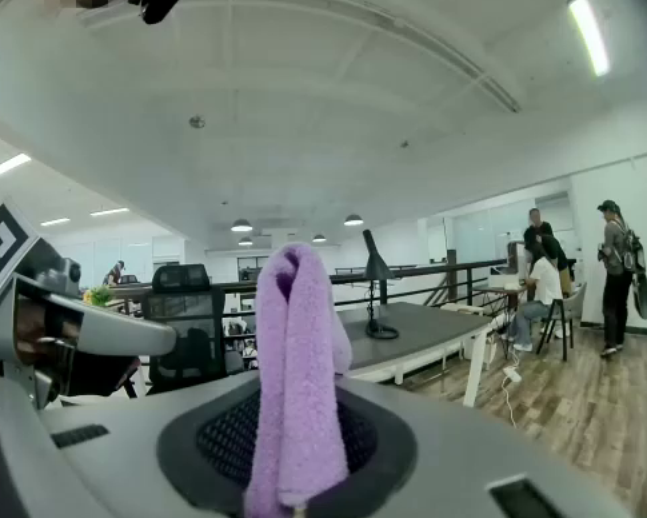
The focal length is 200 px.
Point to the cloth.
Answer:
[294, 371]

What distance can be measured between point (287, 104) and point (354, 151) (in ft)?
5.821

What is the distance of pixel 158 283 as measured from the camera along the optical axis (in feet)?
2.973

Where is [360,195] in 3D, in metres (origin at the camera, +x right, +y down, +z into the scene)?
(1.118, -1.860, 5.825)

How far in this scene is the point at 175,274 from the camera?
3.160ft

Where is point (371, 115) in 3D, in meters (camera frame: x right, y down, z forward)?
(0.863, -2.389, 2.991)

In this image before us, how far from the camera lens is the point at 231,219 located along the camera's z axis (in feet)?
19.343

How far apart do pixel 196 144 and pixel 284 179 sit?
215.4 cm

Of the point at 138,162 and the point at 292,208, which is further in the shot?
the point at 292,208

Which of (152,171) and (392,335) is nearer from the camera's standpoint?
(392,335)

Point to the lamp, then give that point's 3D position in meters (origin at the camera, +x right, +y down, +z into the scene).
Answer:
(376,266), at (0.245, 0.032, 0.917)

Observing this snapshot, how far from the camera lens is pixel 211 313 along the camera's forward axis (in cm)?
103.3

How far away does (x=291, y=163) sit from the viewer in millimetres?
3944

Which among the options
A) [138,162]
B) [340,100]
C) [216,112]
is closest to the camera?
[138,162]

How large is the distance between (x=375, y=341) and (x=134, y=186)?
343.3 cm

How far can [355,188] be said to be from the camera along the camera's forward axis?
539.1 centimetres

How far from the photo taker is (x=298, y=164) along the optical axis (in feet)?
13.237

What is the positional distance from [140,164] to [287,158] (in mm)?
2619

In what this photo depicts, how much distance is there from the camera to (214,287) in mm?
1077
